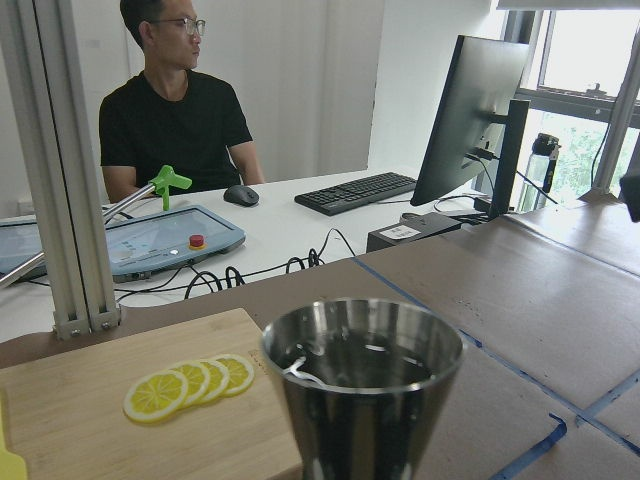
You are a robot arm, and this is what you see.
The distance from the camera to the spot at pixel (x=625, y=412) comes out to 48 cm.
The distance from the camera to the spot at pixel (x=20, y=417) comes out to 40 cm.
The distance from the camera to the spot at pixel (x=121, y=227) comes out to 100 cm.
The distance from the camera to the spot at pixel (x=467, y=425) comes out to 45 cm.
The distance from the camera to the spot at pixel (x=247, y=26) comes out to 249 cm.
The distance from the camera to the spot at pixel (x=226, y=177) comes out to 159 cm.
